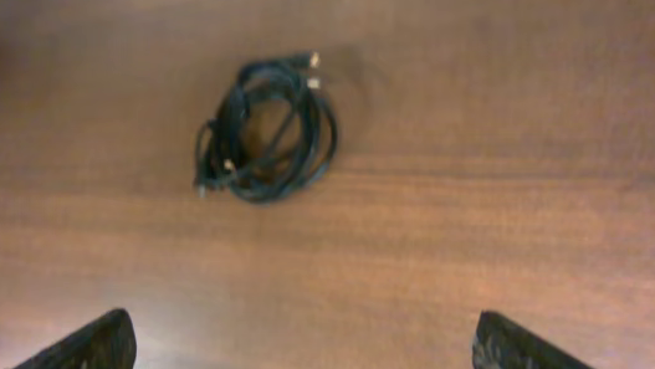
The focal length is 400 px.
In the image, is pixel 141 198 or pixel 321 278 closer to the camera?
pixel 321 278

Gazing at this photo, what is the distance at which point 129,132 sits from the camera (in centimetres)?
51.3

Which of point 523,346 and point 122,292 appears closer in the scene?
point 523,346

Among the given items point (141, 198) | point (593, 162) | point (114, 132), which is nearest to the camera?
point (593, 162)

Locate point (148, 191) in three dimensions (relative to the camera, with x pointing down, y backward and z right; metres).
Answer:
(0.009, -0.474, -0.216)

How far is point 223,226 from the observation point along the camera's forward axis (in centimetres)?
42.6

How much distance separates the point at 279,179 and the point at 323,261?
94 millimetres

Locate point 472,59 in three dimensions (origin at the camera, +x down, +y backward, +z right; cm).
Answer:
(-11.8, -38.3, 13.5)

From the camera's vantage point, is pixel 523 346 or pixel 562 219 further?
pixel 562 219

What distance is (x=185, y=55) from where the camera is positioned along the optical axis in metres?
0.515

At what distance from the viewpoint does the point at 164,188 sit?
46.7 centimetres

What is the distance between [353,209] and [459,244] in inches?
3.84

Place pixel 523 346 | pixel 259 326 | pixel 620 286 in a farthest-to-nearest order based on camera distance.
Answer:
pixel 259 326 > pixel 620 286 > pixel 523 346

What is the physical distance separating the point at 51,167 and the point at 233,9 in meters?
0.339

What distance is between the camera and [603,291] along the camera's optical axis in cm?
30.3

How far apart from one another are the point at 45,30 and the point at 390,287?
70.0 centimetres

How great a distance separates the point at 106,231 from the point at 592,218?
0.502 m

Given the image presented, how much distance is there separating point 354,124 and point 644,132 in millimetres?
233

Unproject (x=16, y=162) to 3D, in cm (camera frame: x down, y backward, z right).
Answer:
(-3.4, -57.9, -47.0)

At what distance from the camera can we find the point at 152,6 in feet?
1.853

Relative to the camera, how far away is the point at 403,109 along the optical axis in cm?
39.3

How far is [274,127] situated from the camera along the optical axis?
1.436ft

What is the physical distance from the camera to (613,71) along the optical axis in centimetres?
34.0
